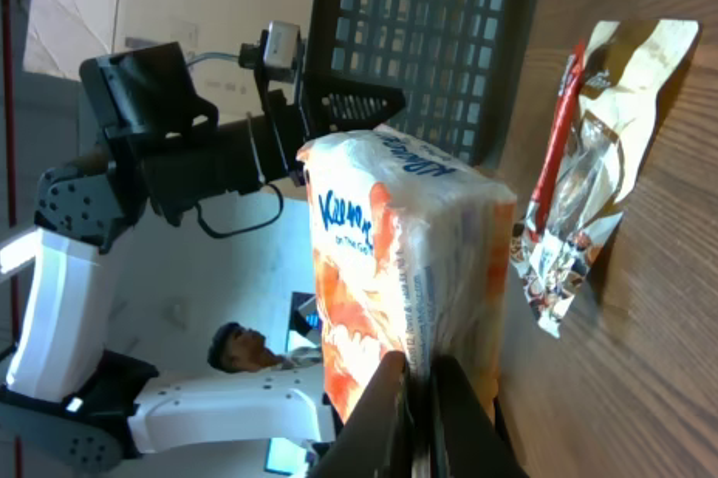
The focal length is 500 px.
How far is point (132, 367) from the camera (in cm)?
52.0
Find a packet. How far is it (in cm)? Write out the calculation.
Position in the image: (621, 67)
Edge pixels: (527, 302), (643, 22)
Size in pixels = sqrt((643 - 527)**2 + (302 - 22)**2) = 303 px
True size ~ 21.9 cm
Distance from the camera = focal length * true size / size in pixels = 500 * 21.9 / 303 = 36.1 cm
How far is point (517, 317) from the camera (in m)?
0.505
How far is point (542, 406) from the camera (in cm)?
40.6
